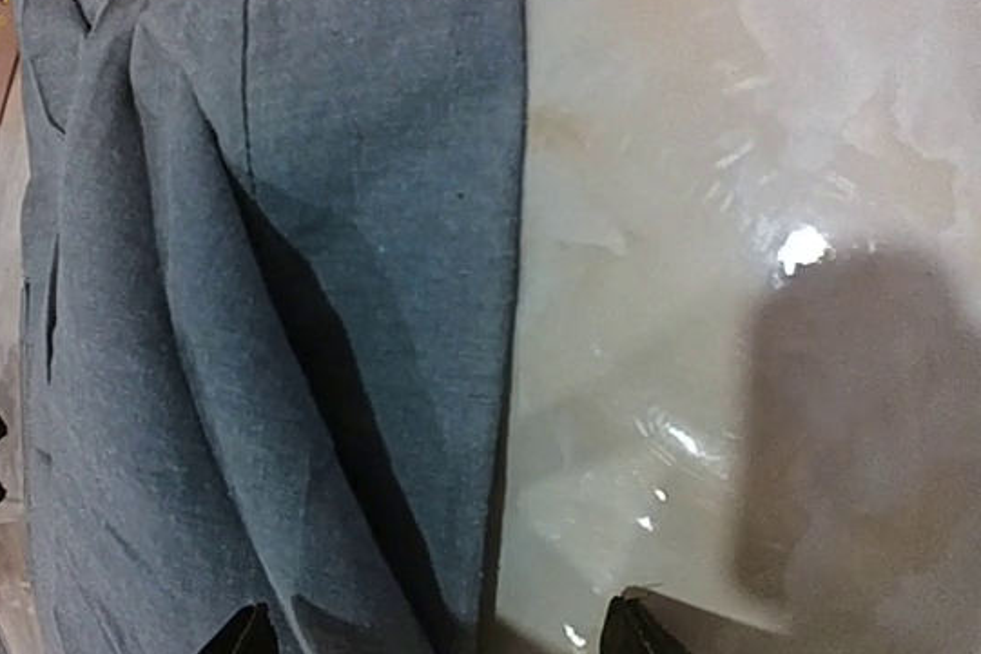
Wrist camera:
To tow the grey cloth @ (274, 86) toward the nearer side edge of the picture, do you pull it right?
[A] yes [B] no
B
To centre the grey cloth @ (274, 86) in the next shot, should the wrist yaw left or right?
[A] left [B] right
A
